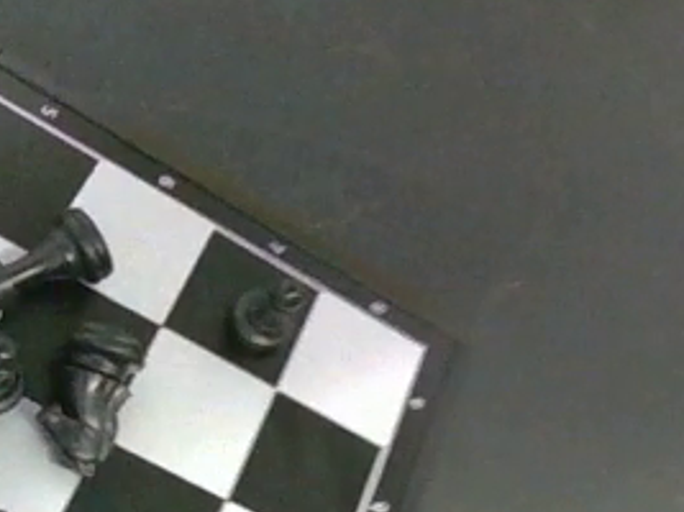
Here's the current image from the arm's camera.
Depth to the spot at pixel <570, 472>, please. I need it in inches. -> 11.7 inches
Say whether the spot at pixel <621, 139> sits closer to the lens than the spot at pixel <119, 469> does. -> no
I want to know how far the spot at pixel <380, 55> is from the spot at pixel <52, 385>. I need it in inches. -> 6.4 inches
Checking: how far is the spot at pixel <52, 385> from my camera right now, in inches? -> 9.0 inches
Depth of the spot at pixel <380, 55> from the viewer, in inches? -> 13.3 inches
How far into the scene is the spot at pixel <498, 336>, counting from the camera, in inches? -> 12.1 inches
